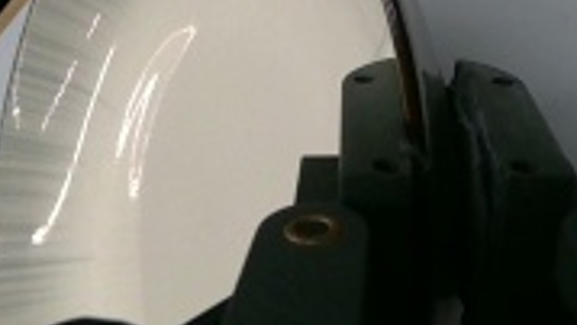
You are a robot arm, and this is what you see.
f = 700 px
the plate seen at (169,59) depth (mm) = 198
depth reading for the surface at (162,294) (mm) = 190
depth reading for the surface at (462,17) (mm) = 161
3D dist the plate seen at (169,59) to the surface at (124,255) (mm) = 55
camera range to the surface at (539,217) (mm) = 74
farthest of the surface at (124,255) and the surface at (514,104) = surface at (124,255)
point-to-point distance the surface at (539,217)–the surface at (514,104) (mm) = 22
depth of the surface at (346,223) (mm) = 72
